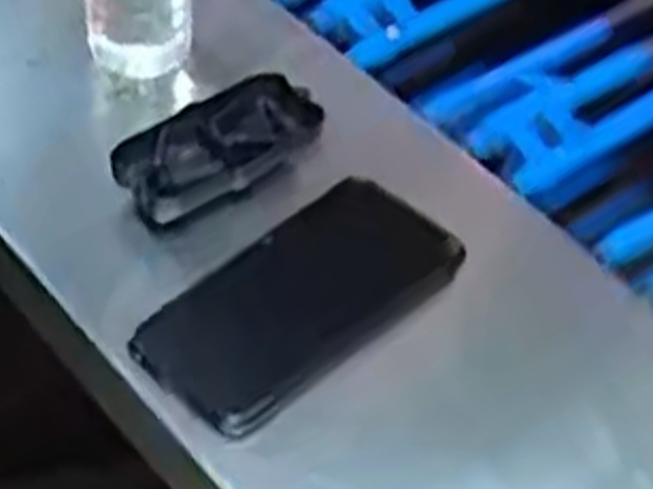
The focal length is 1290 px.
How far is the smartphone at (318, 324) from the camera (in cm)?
61.4
